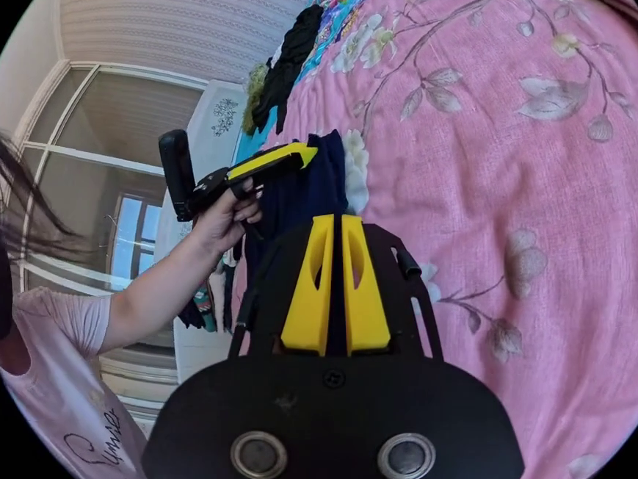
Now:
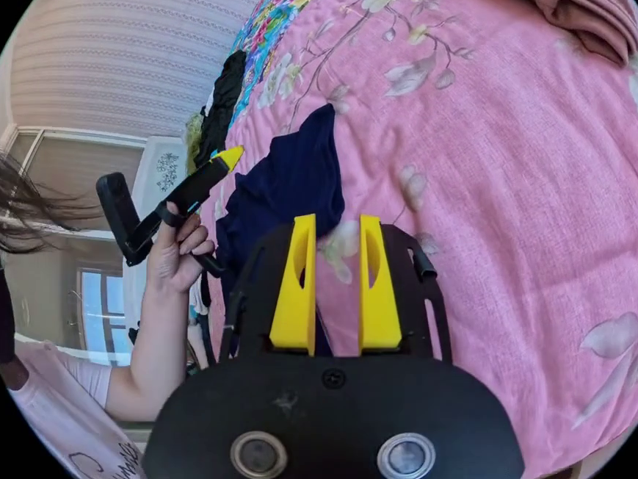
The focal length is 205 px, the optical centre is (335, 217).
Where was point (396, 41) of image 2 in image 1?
[536, 41]
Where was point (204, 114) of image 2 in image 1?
[270, 65]
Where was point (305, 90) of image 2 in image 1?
[397, 65]
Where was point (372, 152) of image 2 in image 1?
[481, 184]
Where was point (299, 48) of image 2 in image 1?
[394, 11]
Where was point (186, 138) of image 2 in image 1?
[247, 87]
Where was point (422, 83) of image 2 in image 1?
[568, 116]
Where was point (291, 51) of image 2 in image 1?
[381, 12]
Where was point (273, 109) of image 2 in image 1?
[350, 78]
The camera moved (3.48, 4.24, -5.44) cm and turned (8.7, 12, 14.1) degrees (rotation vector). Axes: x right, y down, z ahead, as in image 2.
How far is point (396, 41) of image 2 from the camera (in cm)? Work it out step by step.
In image 1: (536, 41)
Lens distortion: too large to triangulate
Depth by eye ≈ 18.3 cm
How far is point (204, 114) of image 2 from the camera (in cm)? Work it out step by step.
In image 1: (270, 65)
Lens distortion: too large to triangulate
Depth by eye ≈ 114.6 cm
